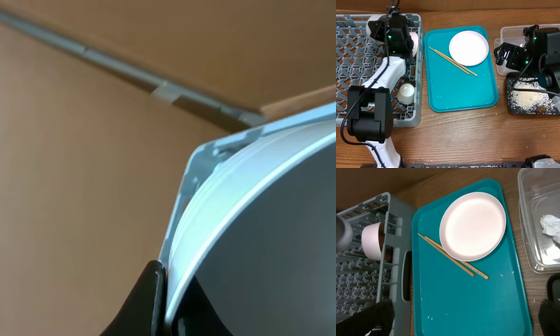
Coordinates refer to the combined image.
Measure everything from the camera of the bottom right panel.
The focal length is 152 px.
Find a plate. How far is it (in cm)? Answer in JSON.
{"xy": [473, 226], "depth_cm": 40.6}
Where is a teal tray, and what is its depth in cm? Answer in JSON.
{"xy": [458, 308], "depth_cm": 38.0}
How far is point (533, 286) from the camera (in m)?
0.317
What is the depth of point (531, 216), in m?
0.342
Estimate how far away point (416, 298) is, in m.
0.435
